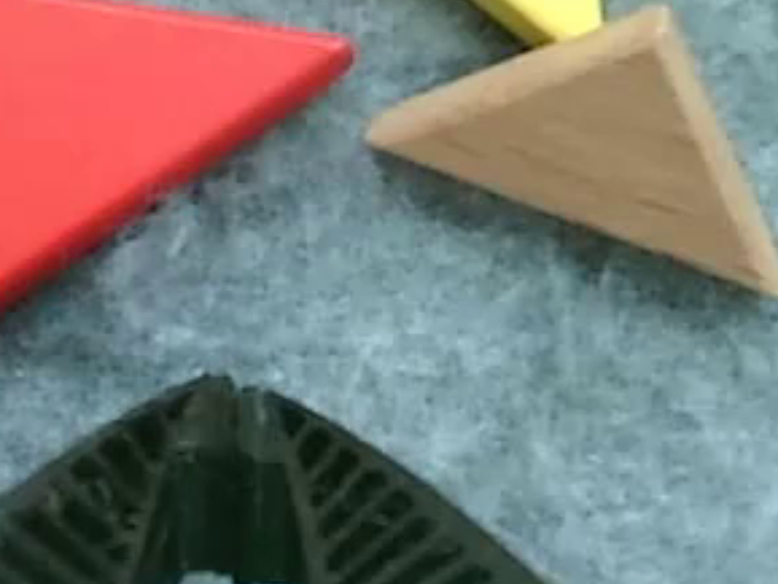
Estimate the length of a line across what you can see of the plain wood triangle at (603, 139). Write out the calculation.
Physical span ≈ 2.5 cm
Edge pixels: (573, 221), (654, 7)
Span in pixels = √((654 - 573)² + (221 - 7)²) = 229 px
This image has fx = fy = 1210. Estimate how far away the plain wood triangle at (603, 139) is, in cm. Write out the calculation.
Distance from the camera = focal length × physical span / span in pixels = 1210 × 2.5 / 229 = 13.2 cm
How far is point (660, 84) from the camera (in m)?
0.12
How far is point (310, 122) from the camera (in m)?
0.14
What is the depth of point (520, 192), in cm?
13.1
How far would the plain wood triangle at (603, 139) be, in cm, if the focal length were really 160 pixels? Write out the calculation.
Distance from the camera = focal length × physical span / span in pixels = 160 × 2.5 / 229 = 1.7 cm
